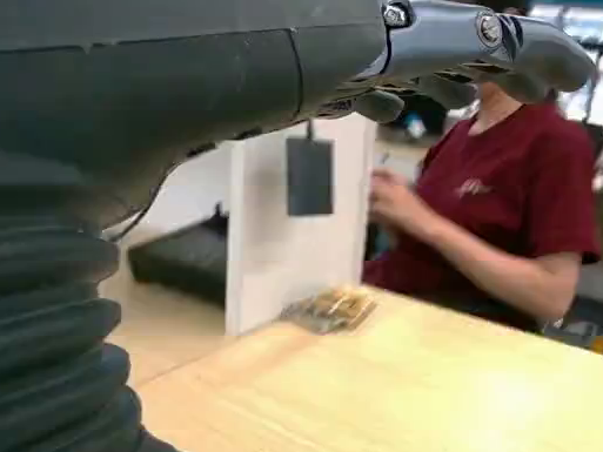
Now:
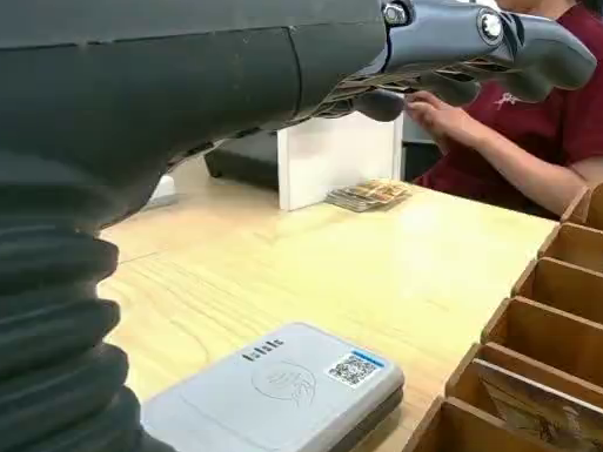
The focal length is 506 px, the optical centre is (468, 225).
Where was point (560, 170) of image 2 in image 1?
[525, 265]
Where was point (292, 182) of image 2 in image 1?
[242, 301]
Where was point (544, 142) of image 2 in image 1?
[508, 234]
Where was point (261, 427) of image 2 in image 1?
out of view
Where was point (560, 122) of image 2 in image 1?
[525, 217]
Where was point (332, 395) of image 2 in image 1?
out of view
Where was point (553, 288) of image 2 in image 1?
out of view
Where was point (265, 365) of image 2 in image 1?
out of view
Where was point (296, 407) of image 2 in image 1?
out of view
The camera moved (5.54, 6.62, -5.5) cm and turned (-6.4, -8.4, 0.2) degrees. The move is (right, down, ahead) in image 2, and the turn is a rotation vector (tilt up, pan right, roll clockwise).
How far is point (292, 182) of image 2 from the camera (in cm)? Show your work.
Same point in image 1: (242, 301)
Lens distortion: small
With the camera's turn undone = (242, 301) rotated by (6.4, 8.4, -0.2) degrees = (328, 242)
Disparity in y = 242 - 182 = 60 px
Pixels from centre = 242 - 225 = 17 px
Depth = (focal length * move down - pixels from centre * move ahead) / disparity = (506 * 6.62 - 17 * (-5.5)) / 60 = (3349.72 - (-93.5)) / 60 = 3443.22 / 60 = 57.4 cm
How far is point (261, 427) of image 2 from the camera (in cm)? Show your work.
Same point in image 1: out of view, so can't triangulate
Estimated depth ~ 22.1 cm
